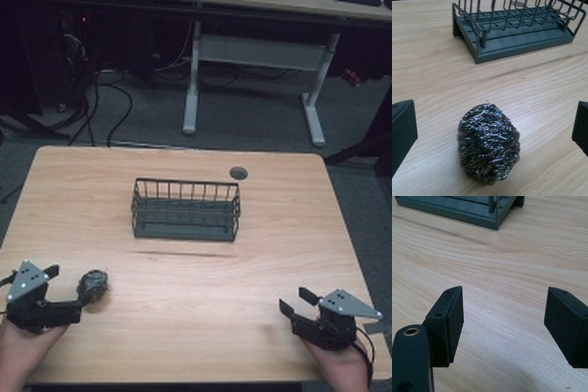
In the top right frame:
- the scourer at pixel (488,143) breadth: 5.3 cm
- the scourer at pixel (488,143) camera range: 13.1 cm
